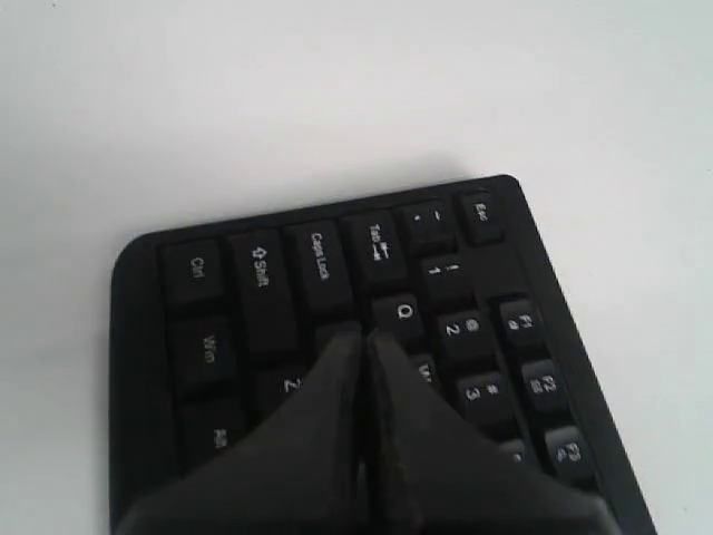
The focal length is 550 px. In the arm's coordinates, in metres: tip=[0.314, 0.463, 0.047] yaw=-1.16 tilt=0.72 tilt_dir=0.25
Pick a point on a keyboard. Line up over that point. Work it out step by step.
Keyboard: at (226, 309)
Spot straight below the gripper: (331, 413)
Error right in the image ≈ -0.035 m
Error up in the image ≈ 0.028 m
Image right, in the arm's axes = (cos(yaw), sin(yaw)) = (cos(-1.16), sin(-1.16)) = (0.399, -0.917)
Image up, in the arm's axes = (-sin(yaw), cos(yaw)) = (0.917, 0.399)
Move = error right × image right + error up × image up = -0.035 × (0.399, -0.917) + 0.028 × (0.917, 0.399) = (0.012, 0.043) m
New position = tip + move = (0.314, 0.463) + (0.012, 0.043) = (0.326, 0.506) m
Distance to move = √(0.012² + 0.043²) = 0.045 m
Lined up already (within 0.02 m)? 0.045 ≥ 0.02, so no
